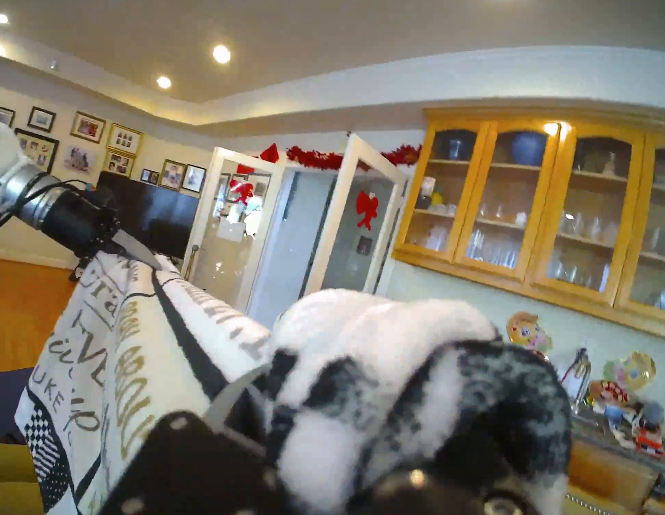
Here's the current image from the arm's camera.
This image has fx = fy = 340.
> is the camera less than 1.2 metres away from pixel (414, 147)
True or false?
False
> Compare the depth of pixel (400, 50) and pixel (53, 170). Which is farther?
Pixel (53, 170)
> How far into the scene is pixel (504, 39), counting from the camera?
Approx. 1.75 metres
> Need depth of pixel (292, 27) from the camera.
Approx. 2.25 metres
> Is pixel (25, 380) or is pixel (597, 25) the farther one from the camera?
Pixel (25, 380)
> In three-dimensional space, how far apart are pixel (414, 147) and pixel (25, 380)?
Approx. 3.10 metres
